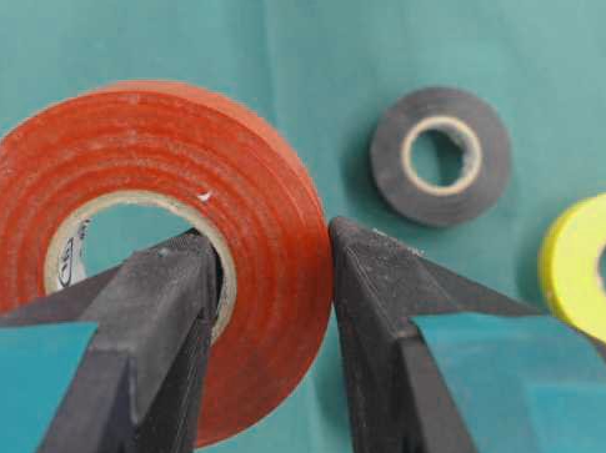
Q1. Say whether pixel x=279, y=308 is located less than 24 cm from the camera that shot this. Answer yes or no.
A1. yes

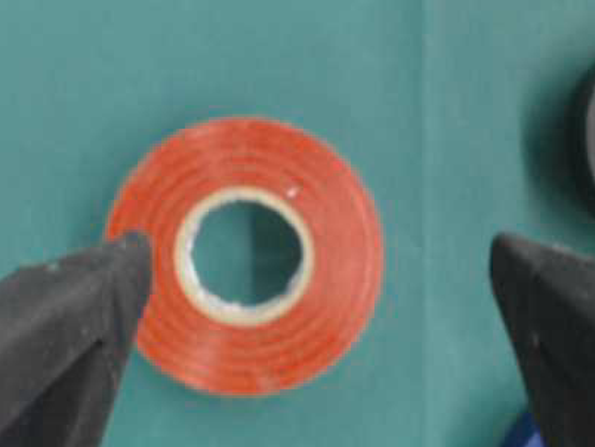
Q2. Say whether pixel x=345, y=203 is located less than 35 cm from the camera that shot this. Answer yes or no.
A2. yes

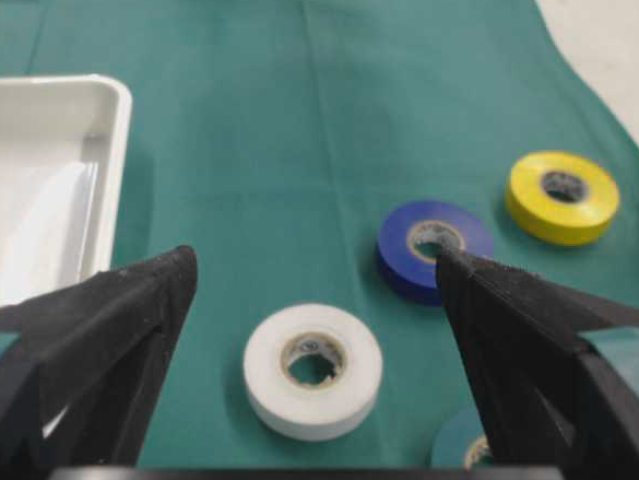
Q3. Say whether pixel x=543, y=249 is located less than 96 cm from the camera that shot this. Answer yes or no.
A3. yes

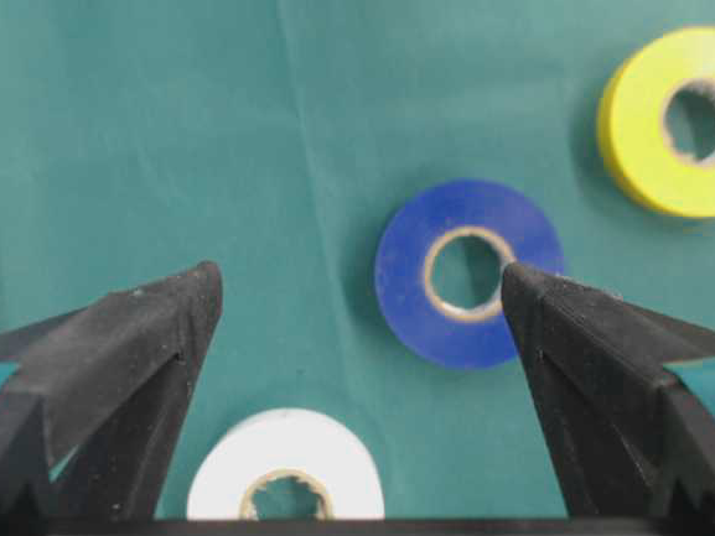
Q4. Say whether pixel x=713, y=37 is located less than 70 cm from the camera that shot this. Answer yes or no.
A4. yes

